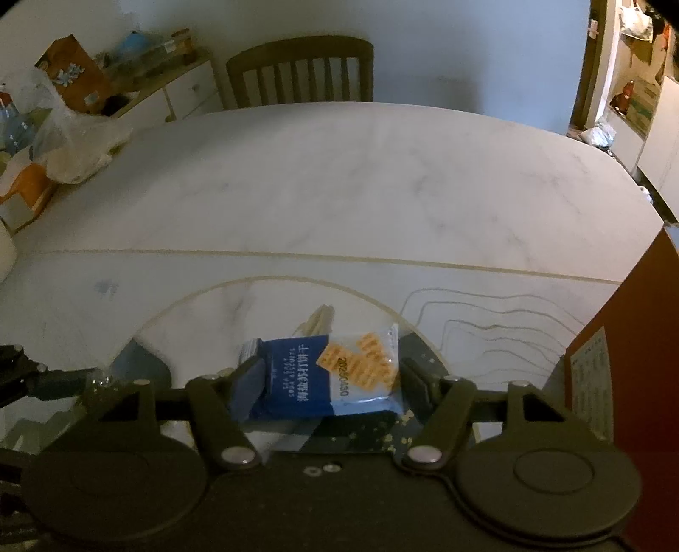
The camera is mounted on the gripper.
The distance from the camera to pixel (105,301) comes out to 22 cm.
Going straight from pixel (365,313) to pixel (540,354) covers 12 cm.
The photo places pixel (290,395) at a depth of 13 cm.
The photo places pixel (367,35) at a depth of 74 cm.
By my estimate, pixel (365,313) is 19 cm from the camera.
